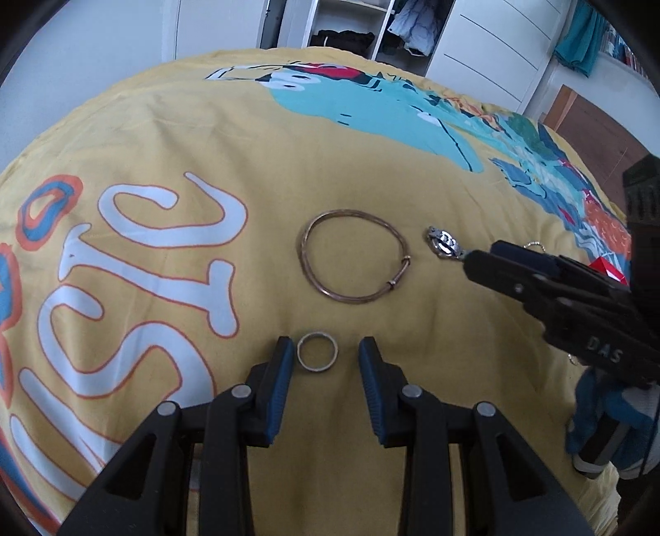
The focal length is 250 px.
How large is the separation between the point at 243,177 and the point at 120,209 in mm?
87

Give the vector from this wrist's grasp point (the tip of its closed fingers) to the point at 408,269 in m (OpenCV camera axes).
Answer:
(0.050, -0.040, 0.018)

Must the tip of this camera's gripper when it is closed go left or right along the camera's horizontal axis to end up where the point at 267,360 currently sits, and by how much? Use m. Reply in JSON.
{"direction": "left", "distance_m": 0.025}

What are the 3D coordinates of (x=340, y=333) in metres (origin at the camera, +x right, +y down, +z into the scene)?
(0.006, 0.026, 0.116)

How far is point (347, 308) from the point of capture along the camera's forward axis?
0.412 feet

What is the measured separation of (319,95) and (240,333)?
13.27 inches

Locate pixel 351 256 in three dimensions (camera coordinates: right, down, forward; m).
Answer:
(0.014, -0.012, 0.144)

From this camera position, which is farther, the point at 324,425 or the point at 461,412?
the point at 324,425

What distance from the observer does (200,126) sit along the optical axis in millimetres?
180

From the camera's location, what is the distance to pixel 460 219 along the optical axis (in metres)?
0.187

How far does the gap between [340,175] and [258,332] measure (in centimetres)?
13.5

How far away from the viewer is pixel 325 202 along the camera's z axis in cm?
16.4

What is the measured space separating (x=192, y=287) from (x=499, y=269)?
15.5 cm

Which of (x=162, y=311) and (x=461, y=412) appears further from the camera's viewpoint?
(x=162, y=311)

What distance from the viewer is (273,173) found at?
168mm

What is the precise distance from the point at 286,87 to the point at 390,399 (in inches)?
15.44

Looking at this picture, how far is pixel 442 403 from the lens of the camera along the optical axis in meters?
0.075

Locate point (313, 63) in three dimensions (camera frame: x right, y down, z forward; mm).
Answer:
(-34, -530, 459)

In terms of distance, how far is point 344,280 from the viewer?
5.28 inches

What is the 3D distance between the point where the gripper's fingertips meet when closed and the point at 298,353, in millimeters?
27

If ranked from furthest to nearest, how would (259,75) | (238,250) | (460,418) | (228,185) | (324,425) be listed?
(259,75)
(228,185)
(238,250)
(324,425)
(460,418)

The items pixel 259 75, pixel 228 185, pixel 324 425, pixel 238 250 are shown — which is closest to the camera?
pixel 324 425

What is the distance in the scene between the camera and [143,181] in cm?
13.0

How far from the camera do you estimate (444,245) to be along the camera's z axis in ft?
0.543

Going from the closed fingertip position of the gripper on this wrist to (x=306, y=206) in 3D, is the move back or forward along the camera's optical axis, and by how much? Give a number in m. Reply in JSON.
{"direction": "forward", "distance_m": 0.028}

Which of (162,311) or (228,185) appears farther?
(228,185)

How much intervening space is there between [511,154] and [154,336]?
25.37 inches
